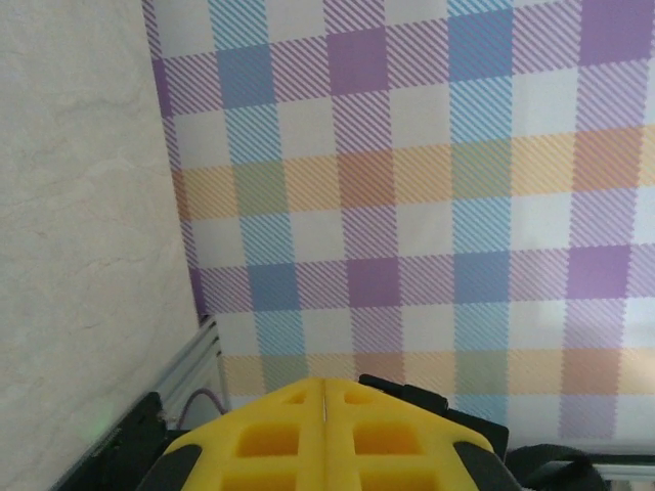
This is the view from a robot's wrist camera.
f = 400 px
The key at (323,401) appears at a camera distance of seventy-seven millimetres.
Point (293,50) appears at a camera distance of six hundred seven millimetres.
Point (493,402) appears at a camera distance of seven hundred ten millimetres.
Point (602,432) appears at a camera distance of six hundred ninety-six millimetres.
